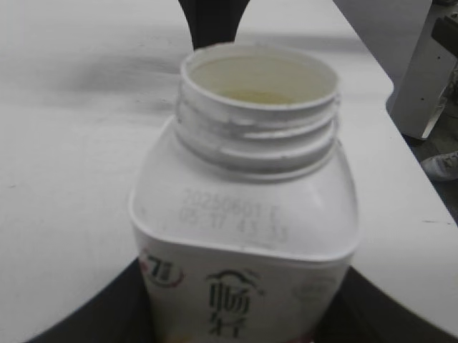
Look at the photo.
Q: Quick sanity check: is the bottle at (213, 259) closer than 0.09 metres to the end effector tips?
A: Yep
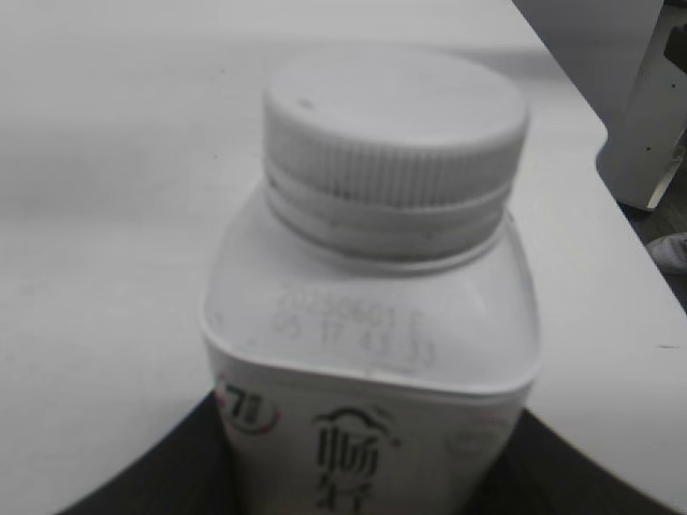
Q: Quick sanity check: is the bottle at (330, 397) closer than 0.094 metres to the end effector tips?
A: Yep
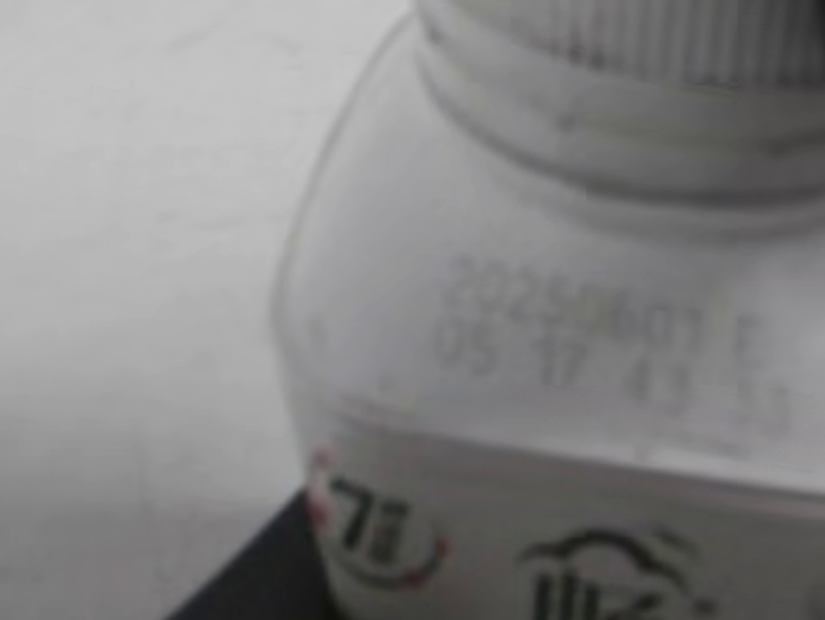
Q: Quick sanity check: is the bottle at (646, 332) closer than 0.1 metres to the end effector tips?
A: Yep
